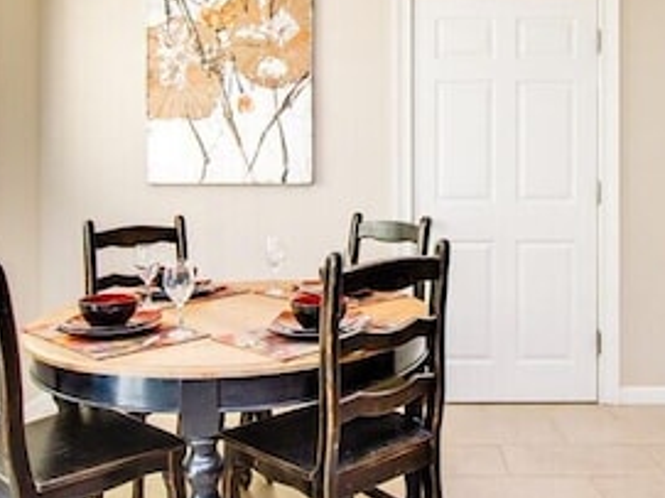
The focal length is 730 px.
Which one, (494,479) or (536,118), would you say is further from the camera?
(536,118)

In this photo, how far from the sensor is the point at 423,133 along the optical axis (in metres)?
3.48

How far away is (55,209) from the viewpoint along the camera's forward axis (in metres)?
3.65

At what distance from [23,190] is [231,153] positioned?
976 millimetres

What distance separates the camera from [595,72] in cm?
339

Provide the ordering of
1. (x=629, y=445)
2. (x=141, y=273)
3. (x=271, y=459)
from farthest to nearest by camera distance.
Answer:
(x=629, y=445) > (x=141, y=273) > (x=271, y=459)

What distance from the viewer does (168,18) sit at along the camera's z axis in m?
3.46

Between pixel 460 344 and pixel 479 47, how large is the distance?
1.45 meters

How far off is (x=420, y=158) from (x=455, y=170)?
0.58 feet

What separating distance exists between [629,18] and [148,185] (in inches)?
97.3

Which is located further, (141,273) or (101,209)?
(101,209)

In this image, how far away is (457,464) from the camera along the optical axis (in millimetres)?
2951

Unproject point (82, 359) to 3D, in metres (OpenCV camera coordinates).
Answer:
(-0.58, 0.25, 1.79)

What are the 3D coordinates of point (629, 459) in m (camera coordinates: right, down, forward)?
(1.19, 0.83, 2.94)

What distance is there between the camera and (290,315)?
2.16m

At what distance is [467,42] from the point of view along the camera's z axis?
11.2 ft

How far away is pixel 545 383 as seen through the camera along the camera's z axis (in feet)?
11.8

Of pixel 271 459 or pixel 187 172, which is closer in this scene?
pixel 271 459

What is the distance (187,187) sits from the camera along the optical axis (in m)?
3.58

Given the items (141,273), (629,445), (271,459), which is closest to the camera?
(271,459)

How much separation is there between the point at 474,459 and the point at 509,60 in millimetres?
1818

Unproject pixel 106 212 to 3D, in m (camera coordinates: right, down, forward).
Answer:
(-1.09, -0.19, 3.62)

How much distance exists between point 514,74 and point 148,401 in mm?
2413
